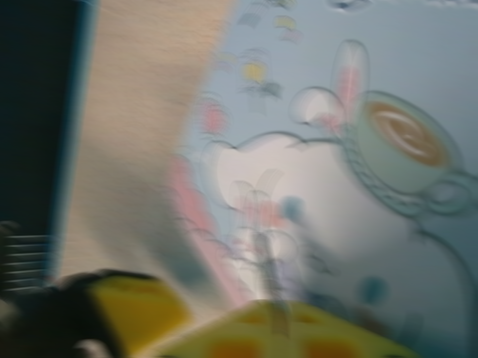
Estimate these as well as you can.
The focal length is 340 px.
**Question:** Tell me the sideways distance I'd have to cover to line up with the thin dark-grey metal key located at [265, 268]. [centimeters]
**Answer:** left: 0.5cm

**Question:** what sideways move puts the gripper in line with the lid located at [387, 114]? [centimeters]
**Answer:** right: 2.6cm

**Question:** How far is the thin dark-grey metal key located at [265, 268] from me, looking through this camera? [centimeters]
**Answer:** 10.1cm

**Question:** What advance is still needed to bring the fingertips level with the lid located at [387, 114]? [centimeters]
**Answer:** 1.4cm

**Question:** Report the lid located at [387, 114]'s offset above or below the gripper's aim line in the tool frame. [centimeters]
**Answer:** up: 5.3cm

